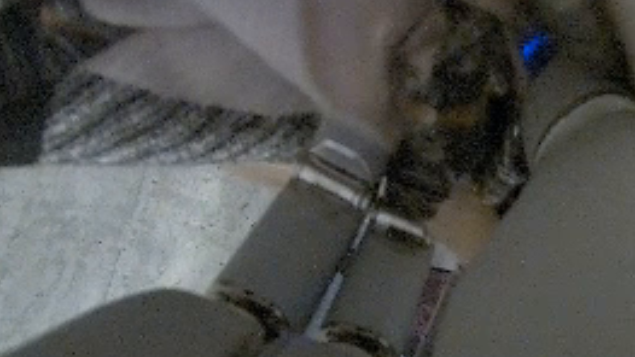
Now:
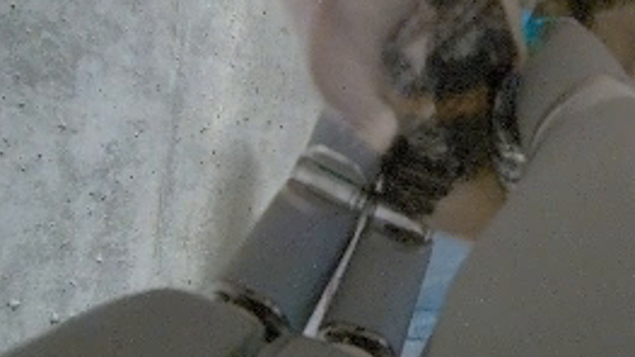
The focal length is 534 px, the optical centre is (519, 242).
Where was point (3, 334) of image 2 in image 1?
out of view
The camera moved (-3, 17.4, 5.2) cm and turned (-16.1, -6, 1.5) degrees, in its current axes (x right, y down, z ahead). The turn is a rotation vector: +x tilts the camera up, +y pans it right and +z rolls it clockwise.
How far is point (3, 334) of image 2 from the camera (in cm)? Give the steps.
Same point in image 1: out of view, so can't triangulate
Estimated depth ≈ 42.0 cm
